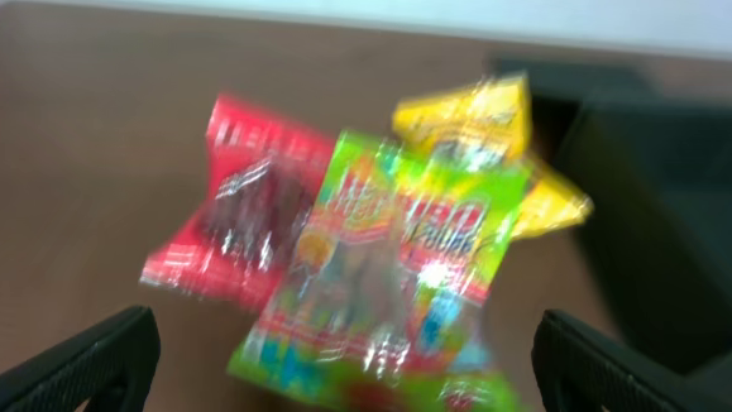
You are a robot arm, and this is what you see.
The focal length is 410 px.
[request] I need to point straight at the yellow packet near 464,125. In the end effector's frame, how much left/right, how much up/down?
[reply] right by 0.104 metres, down by 0.036 metres
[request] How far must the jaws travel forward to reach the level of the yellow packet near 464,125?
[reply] 0.265 metres
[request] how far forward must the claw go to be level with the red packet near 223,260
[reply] 0.124 metres
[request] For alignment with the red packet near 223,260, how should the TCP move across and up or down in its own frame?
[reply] left by 0.069 metres, down by 0.073 metres
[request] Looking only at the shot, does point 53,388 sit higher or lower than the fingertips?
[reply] lower
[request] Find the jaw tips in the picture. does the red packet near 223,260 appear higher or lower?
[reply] higher
